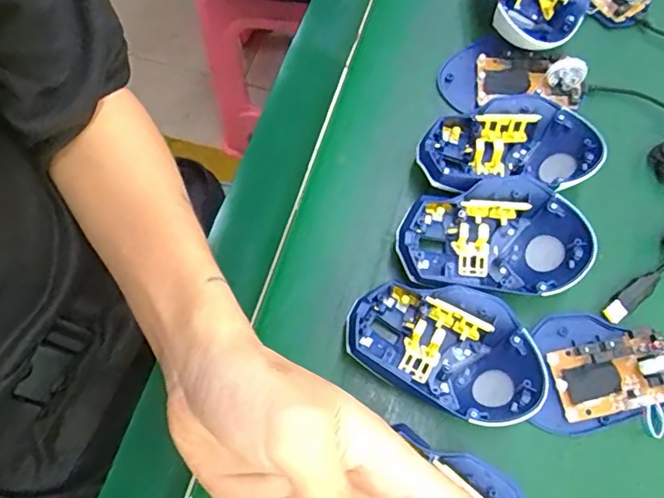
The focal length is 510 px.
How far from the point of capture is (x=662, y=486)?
1.041ft

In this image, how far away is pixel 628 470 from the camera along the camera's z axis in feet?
1.047

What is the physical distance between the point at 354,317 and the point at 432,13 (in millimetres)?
280

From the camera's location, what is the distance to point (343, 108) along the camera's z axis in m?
0.410

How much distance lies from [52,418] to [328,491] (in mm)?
243

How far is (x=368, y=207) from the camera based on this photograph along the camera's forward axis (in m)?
0.381

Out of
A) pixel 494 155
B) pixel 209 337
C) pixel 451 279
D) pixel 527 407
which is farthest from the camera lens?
pixel 494 155

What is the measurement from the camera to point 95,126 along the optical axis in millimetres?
303

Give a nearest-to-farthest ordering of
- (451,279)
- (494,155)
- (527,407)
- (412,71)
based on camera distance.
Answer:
(527,407) < (451,279) < (494,155) < (412,71)

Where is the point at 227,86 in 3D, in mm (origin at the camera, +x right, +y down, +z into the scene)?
(-208, -327, 1035)

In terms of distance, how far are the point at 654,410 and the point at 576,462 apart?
0.059 m

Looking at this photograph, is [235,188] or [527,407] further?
[235,188]

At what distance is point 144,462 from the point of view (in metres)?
0.325

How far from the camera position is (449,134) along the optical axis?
371 millimetres

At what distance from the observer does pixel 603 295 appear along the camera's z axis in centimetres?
34.6

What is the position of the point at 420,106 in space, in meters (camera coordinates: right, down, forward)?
(0.071, -0.114, 0.409)

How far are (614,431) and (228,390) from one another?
26.1cm

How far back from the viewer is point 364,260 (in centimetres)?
37.0

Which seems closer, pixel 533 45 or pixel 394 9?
pixel 533 45

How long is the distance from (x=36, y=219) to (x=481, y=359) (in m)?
0.285

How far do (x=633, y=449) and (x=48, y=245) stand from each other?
38.6cm

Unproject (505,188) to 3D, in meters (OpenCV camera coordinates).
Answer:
(0.115, -0.040, 0.335)

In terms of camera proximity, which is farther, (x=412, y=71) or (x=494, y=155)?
(x=412, y=71)
